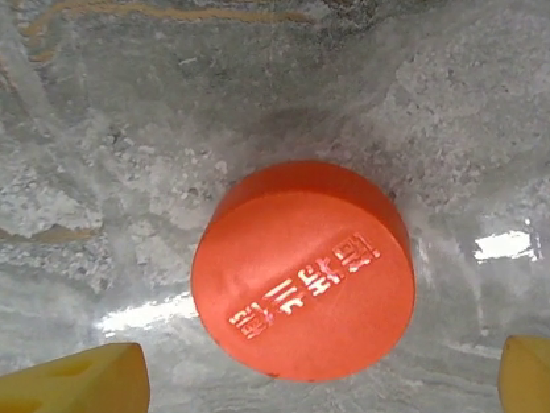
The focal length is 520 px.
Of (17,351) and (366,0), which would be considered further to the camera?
(17,351)

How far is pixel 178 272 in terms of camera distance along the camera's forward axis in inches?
5.56

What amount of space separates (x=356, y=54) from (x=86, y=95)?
6.4cm

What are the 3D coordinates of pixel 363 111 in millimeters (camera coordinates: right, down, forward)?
(20, -22, 116)

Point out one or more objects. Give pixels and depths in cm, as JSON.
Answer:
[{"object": "orange cap", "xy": [301, 269], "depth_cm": 11.4}]

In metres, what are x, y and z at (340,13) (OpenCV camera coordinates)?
(0.014, -0.042, 0.108)

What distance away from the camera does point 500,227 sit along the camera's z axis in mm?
123

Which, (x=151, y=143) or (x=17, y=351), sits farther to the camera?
(x=17, y=351)

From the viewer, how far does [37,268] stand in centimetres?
14.7

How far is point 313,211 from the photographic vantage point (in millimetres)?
109

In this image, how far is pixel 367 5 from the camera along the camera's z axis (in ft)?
0.348

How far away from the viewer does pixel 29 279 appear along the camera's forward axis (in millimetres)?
149

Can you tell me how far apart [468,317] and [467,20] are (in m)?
0.076

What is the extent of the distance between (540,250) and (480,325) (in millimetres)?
26

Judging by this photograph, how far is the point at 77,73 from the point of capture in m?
0.122

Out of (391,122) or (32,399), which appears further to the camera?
(391,122)

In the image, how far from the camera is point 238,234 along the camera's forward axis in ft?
0.372

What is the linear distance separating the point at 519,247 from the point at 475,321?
2.4 centimetres
